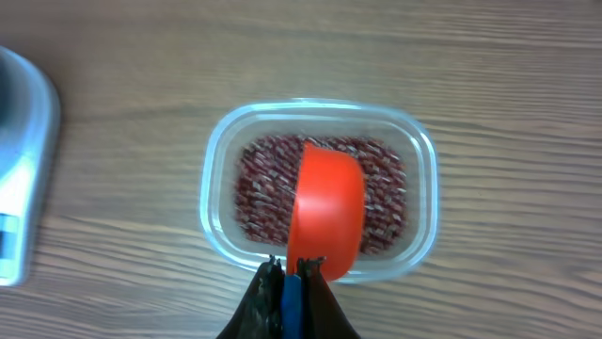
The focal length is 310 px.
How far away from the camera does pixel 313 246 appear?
119 millimetres

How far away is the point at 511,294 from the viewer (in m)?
0.247

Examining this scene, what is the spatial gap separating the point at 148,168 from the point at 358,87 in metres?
0.214

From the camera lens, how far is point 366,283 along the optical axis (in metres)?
0.256

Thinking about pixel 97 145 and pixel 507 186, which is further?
pixel 97 145

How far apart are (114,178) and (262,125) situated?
16.4cm

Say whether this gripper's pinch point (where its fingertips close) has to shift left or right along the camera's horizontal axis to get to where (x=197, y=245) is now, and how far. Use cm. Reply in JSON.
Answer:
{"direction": "left", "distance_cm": 9.0}

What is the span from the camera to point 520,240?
25.5cm

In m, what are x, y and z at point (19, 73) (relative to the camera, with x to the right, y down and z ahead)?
(-0.254, -0.086, 0.275)

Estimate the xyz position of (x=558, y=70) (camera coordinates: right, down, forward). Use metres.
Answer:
(0.241, -0.091, 0.281)

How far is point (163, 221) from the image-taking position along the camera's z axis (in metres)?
0.277

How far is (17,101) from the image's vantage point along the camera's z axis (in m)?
0.265

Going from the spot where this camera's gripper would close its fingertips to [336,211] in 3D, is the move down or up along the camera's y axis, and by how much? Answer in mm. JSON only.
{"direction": "up", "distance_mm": 18}

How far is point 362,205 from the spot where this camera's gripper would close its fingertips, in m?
0.050

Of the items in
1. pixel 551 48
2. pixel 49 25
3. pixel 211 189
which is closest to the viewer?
pixel 211 189

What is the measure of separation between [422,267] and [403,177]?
8.3cm

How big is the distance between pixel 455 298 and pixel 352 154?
146mm

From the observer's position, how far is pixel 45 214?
0.286m

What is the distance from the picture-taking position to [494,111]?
0.278 m

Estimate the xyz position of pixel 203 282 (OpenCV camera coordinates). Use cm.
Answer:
(-8.2, 9.9, 26.5)

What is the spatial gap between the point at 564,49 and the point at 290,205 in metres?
0.296

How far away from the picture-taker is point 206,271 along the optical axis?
10.48 inches

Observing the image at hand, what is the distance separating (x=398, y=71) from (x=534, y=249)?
7.64 inches

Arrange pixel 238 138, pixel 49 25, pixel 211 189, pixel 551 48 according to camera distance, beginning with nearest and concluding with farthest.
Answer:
pixel 211 189, pixel 238 138, pixel 551 48, pixel 49 25

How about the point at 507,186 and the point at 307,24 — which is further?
the point at 307,24

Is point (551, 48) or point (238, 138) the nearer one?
point (238, 138)

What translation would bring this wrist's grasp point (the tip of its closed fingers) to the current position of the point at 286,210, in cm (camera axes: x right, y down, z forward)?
(-1.0, -0.1, 15.1)
